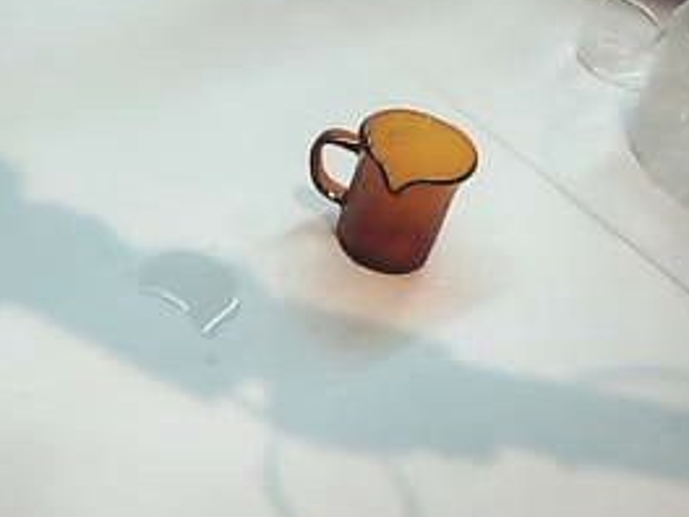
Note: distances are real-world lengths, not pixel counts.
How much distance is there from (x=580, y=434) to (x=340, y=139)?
0.603 feet

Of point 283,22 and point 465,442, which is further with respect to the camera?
point 283,22

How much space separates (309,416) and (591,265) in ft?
0.681

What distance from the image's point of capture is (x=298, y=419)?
515 millimetres

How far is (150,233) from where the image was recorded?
1.901 feet

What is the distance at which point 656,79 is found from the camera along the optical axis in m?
0.727

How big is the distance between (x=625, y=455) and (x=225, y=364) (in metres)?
0.187

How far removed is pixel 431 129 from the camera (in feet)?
1.988

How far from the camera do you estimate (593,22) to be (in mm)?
843

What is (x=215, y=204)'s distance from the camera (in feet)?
1.999

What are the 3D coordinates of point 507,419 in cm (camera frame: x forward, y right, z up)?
(54.9, 7.4, -7.4)

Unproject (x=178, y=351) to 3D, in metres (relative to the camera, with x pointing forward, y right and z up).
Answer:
(0.527, -0.074, -0.042)

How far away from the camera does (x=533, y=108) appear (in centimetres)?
75.3

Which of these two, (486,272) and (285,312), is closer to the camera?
(285,312)

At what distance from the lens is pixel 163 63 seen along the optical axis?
690mm

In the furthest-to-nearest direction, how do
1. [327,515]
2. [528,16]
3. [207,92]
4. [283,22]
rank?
1. [528,16]
2. [283,22]
3. [207,92]
4. [327,515]

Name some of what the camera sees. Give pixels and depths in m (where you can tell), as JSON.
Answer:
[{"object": "small amber measuring cup", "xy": [403, 189], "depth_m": 0.568}, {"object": "small clear glass", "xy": [632, 24]}]

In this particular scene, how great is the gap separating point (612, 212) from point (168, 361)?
0.293m
